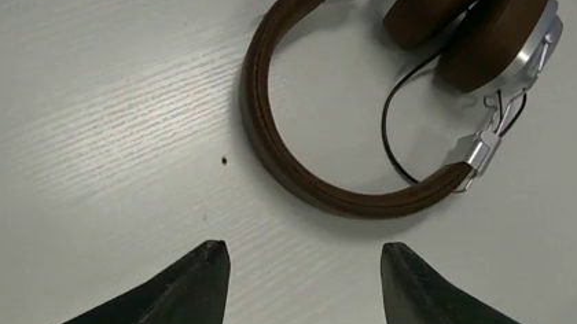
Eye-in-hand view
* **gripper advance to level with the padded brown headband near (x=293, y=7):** 0.189 m
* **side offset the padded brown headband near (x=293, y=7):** left 0.010 m
